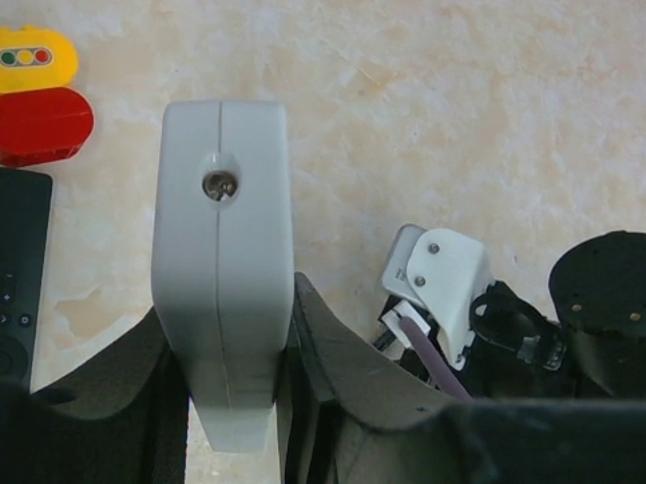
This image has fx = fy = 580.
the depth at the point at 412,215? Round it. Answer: The point at 412,215 appears at a camera distance of 20 inches.
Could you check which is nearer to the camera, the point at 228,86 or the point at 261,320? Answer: Looking at the point at 228,86 and the point at 261,320, what sits nearer the lens is the point at 261,320.
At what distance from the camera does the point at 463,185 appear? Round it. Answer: The range from the camera to the point at 463,185 is 22 inches.
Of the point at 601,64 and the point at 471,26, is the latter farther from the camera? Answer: No
